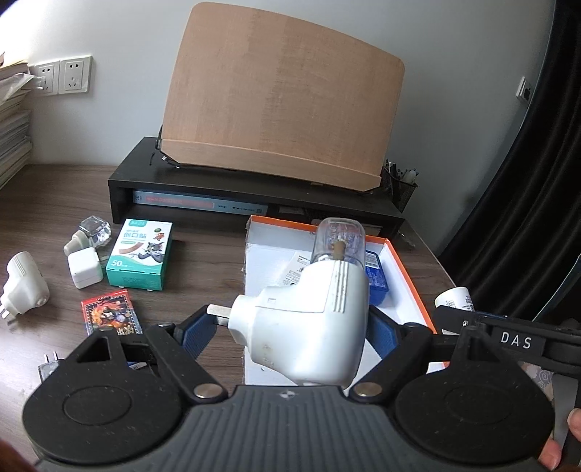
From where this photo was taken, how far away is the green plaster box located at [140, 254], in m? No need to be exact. About 0.29 m
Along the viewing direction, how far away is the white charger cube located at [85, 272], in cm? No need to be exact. About 25 cm
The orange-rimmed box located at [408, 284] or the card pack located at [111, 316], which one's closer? The card pack
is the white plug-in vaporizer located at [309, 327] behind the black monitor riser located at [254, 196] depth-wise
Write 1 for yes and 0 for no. 0
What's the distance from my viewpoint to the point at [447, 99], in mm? About 533 mm
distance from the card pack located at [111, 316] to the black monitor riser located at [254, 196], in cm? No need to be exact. About 25 cm
